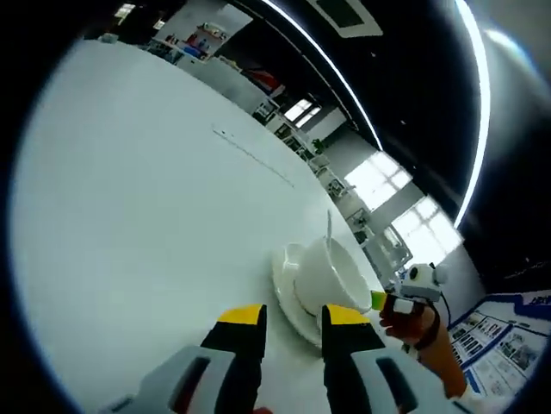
(1) What's the distance to the white coffee cup at (332,274) from the camera position?
Solution: 15.7 cm
(2) What depth would a depth sensor at the camera report for the white saucer at (286,285)?
Solution: 19.9 cm
(3) Distance of the point at (209,294) from the lens?
Solution: 13.1 cm
